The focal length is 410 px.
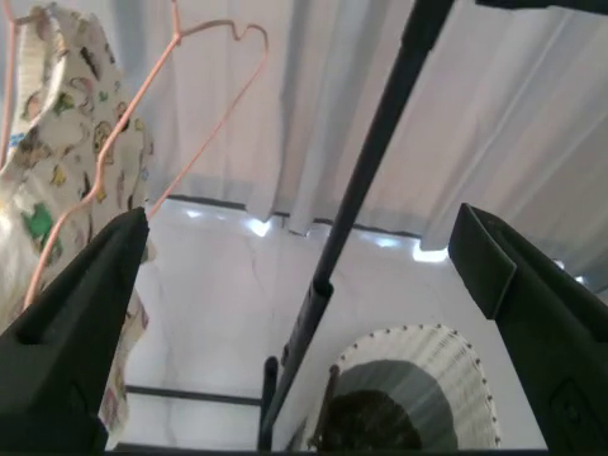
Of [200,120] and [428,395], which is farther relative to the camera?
[200,120]

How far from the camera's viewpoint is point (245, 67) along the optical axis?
3.568 ft

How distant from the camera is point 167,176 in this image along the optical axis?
1.391 m

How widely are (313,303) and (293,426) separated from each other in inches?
26.62

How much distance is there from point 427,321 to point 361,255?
0.302 meters

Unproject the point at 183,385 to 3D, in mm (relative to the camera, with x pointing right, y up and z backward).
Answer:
(-330, -429, -1089)

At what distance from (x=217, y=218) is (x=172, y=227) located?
0.157 metres

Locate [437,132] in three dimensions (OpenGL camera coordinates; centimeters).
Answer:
(37.9, 27.5, -121.1)

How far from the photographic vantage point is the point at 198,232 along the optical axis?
139.6 centimetres

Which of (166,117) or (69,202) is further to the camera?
(166,117)

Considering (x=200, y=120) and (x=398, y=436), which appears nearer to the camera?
(x=398, y=436)

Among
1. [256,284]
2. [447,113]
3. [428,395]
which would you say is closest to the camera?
[428,395]

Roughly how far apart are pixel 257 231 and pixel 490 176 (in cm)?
76.9

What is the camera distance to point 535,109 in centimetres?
112.9

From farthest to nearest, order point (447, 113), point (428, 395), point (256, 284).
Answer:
1. point (256, 284)
2. point (447, 113)
3. point (428, 395)

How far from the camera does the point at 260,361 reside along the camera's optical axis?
1.173 metres

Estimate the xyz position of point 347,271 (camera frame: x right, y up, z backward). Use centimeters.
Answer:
(14.3, -14.7, -141.1)

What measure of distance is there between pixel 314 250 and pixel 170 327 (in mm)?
546

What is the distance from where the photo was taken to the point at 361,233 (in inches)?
59.31

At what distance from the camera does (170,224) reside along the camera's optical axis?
1392 millimetres

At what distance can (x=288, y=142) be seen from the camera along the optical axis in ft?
4.062

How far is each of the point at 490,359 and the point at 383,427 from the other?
47.6cm

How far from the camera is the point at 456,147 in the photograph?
1251 mm
